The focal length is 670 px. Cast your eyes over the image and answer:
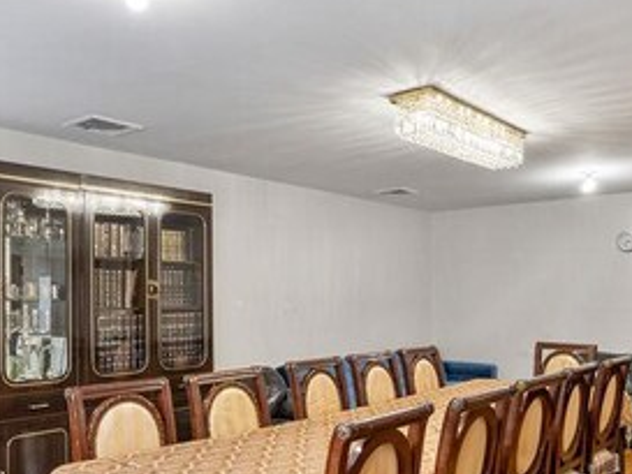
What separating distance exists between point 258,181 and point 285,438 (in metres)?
3.17

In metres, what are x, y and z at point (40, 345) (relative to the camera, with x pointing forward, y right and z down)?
(3.86, -1.55, 0.63)

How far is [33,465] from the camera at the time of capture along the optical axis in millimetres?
3639

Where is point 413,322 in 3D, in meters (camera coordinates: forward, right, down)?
(7.47, 1.12, 0.99)

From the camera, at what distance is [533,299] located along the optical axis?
22.9ft

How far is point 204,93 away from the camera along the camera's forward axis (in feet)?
11.0

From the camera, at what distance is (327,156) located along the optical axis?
15.5ft

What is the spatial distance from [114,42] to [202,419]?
158 centimetres

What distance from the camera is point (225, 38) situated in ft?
8.79

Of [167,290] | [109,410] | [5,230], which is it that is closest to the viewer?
[109,410]

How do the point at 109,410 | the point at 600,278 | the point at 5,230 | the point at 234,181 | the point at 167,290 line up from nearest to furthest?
the point at 109,410
the point at 5,230
the point at 167,290
the point at 234,181
the point at 600,278

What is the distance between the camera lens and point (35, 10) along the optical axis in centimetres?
247

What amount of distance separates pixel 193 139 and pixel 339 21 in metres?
2.00

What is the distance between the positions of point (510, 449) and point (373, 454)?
0.96 m

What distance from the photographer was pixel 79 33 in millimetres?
2670

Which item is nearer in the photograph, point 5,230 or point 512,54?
point 512,54

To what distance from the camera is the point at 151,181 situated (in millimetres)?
4866

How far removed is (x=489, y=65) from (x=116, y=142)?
8.24 feet

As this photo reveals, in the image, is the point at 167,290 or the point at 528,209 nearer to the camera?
the point at 167,290

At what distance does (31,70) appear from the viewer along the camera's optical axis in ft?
10.1

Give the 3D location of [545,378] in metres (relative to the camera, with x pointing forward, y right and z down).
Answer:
(2.77, 0.99, 0.61)

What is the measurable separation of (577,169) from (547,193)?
3.86 feet

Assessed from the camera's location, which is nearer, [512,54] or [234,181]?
[512,54]
